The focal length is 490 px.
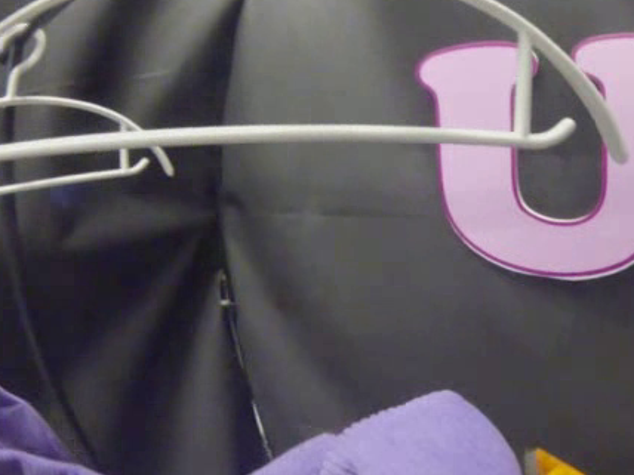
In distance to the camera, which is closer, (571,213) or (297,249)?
(571,213)

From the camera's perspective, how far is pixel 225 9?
690mm

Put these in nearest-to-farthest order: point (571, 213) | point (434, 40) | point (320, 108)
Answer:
point (571, 213), point (434, 40), point (320, 108)

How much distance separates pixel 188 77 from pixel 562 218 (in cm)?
58.8

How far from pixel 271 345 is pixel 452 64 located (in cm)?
48.2

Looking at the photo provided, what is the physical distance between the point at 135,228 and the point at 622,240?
0.59m

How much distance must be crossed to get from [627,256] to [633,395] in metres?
0.18

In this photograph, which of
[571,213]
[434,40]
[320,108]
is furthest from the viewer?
[320,108]

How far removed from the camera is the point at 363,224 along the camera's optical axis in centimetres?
56.8

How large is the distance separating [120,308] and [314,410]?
315mm

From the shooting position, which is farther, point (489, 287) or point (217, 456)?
point (217, 456)

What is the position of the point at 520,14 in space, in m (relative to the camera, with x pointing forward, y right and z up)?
(0.445, 0.202, 0.292)

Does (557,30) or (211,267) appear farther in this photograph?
(211,267)

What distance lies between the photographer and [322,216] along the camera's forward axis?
607 millimetres

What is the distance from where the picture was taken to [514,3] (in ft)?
1.47

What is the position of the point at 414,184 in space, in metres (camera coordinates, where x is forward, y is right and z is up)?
(0.515, 0.106, 0.067)

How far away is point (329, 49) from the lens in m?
0.63

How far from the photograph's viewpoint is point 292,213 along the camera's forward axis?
2.098 feet

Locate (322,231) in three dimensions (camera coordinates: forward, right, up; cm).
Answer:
(61.2, 0.6, 0.8)

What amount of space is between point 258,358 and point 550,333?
0.42 metres

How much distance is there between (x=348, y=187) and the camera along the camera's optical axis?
0.57 m

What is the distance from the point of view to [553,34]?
1.382 ft

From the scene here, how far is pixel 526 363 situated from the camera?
1.528 ft
